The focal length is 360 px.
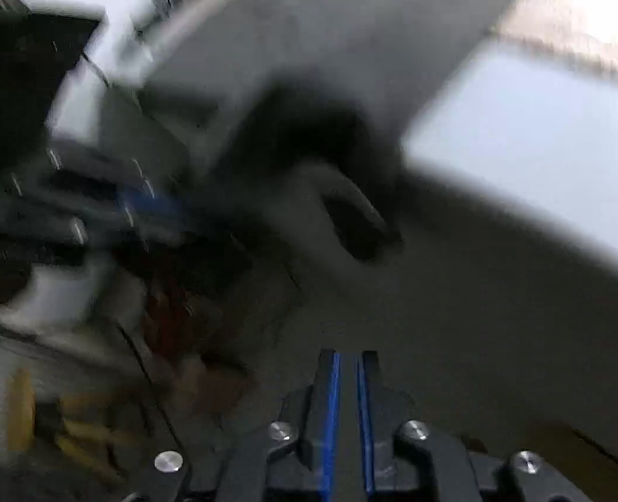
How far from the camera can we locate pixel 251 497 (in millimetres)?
59

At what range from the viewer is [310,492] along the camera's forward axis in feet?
0.22

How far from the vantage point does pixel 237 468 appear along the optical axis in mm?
67

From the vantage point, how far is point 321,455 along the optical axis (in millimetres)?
77
